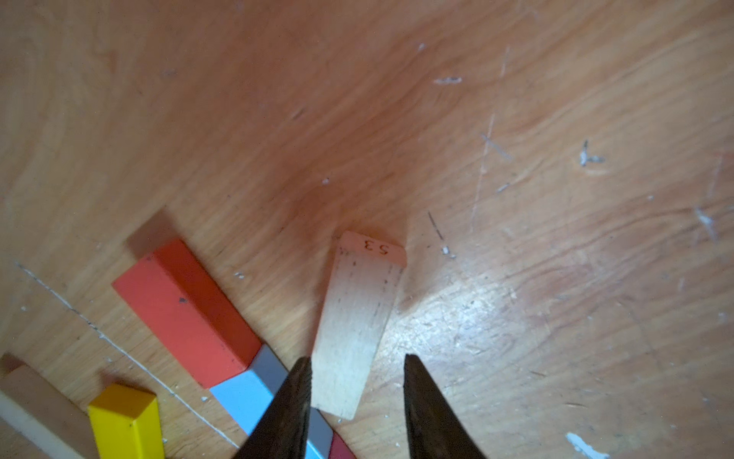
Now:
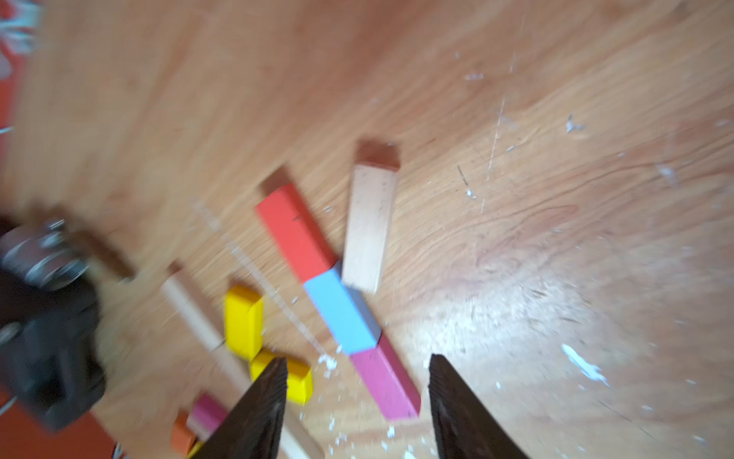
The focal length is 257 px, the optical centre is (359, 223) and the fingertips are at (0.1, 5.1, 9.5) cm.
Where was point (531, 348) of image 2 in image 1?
[528, 439]
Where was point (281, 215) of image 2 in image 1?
[159, 296]
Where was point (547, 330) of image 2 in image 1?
[549, 417]
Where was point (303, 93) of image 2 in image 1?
[179, 98]
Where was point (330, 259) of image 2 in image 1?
[245, 355]
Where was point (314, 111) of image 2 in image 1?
[201, 128]
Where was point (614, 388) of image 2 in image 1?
out of view
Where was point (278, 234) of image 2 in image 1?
[153, 325]
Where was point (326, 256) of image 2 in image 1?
[237, 353]
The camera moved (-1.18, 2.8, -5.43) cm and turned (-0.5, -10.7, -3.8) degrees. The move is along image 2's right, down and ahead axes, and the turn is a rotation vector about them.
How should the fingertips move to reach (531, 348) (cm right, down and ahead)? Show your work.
In image 1: (528, 439)
Lens distortion: small
With the camera's turn undone = (528, 439) rotated by (0.5, 10.7, 3.8) degrees = (587, 482)
Disparity in y = 482 − 348 = 134 px
Pixels from centre = 482 − 223 = 259 px
Depth = (focal length × move down − pixels from centre × move ahead) / disparity = (257 × 2.8 − 259 × (-5.43)) / 134 = (719.6 − (-1406.37)) / 134 = 2125.97 / 134 = 15.9 cm
Right of the camera ≈ 10.7 cm
Down from the camera ≈ 7.2 cm
From the fingertips = (right, down, depth) − fingertips = (10.7, 7.2, 15.9) − (0.1, 5.1, 9.5) = (10.6, 2.1, 6.4) cm
Is that point where the fingertips would close? no
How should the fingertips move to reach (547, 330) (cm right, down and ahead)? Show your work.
In image 1: (549, 417)
Lens distortion: small
With the camera's turn undone = (549, 417) rotated by (0.5, 10.7, 3.8) degrees = (617, 463)
Disparity in y = 463 − 330 = 133 px
Pixels from centre = 463 − 223 = 240 px
Depth = (focal length × move down − pixels from centre × move ahead) / disparity = (257 × 2.8 − 240 × (-5.43)) / 133 = (719.6 − (-1303.2)) / 133 = 2022.8 / 133 = 15.2 cm
Right of the camera ≈ 11.2 cm
Down from the camera ≈ 5.9 cm
From the fingertips = (right, down, depth) − fingertips = (11.2, 5.9, 15.2) − (0.1, 5.1, 9.5) = (11.1, 0.8, 5.7) cm
Is that point where the fingertips would close? no
